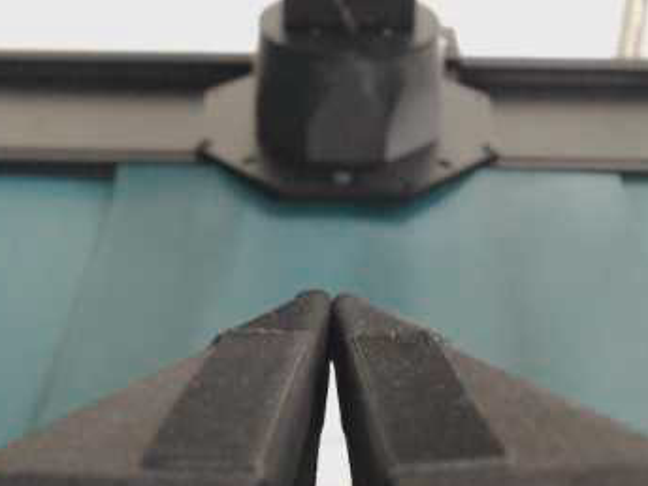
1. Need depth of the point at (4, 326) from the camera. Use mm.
605
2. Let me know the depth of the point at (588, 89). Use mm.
876
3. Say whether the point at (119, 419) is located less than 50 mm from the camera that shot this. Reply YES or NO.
NO
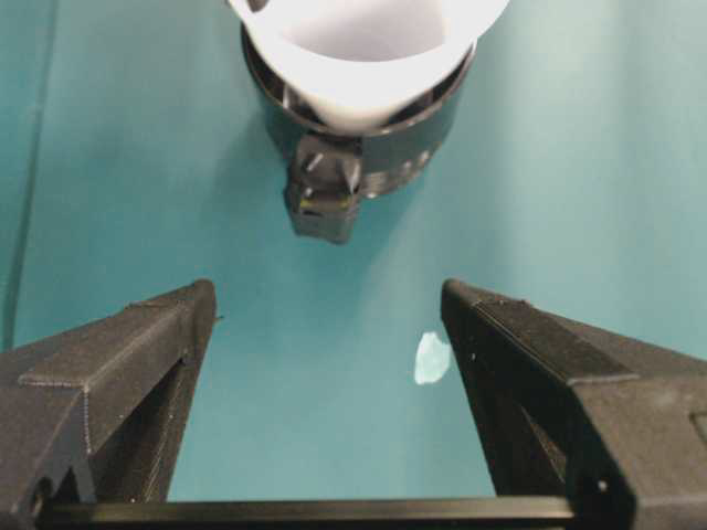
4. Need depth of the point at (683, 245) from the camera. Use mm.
262
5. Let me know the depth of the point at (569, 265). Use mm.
261
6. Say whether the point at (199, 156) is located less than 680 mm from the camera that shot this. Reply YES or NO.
YES
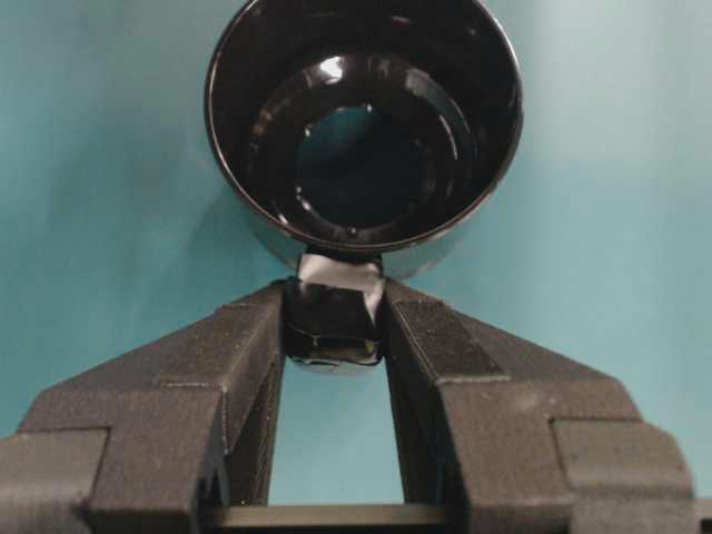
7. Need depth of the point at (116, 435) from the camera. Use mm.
80
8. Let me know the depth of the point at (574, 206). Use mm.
226
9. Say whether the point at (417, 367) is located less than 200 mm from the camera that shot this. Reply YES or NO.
YES
